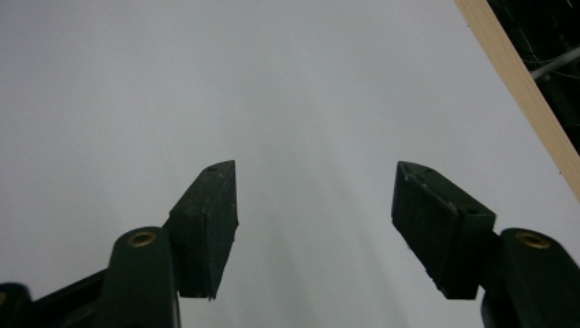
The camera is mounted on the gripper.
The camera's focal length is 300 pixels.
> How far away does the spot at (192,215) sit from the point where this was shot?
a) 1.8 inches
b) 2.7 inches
b
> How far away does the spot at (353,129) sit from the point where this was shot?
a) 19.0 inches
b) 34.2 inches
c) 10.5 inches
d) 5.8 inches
c
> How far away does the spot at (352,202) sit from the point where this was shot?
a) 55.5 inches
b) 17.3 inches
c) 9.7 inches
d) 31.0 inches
c
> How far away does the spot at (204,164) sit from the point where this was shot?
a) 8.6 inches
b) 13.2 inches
a
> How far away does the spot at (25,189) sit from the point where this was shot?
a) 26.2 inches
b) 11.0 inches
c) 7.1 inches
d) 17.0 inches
c
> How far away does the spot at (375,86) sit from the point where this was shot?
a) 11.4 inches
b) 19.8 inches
a
